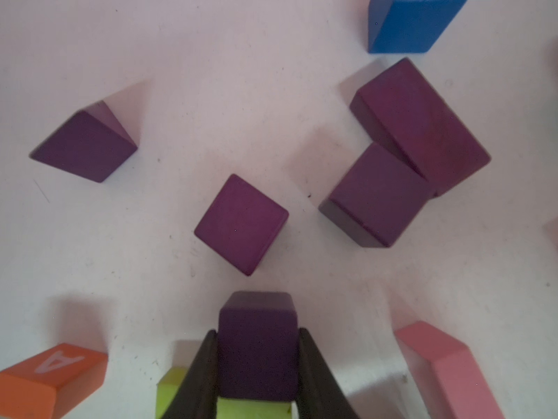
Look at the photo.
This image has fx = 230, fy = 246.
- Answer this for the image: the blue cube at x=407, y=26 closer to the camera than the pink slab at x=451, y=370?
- no
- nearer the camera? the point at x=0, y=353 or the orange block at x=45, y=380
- the orange block at x=45, y=380
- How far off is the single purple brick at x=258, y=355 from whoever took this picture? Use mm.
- 88 mm
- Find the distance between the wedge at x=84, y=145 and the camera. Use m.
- 0.107 m
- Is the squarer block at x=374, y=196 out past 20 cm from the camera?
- no
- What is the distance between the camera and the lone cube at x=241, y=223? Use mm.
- 98 mm
